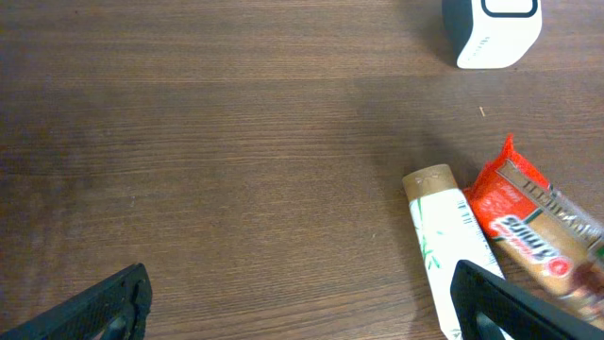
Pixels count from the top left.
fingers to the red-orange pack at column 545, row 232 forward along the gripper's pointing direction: 14 centimeters.
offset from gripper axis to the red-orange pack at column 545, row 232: 21 centimeters to the right; 9 centimeters down.
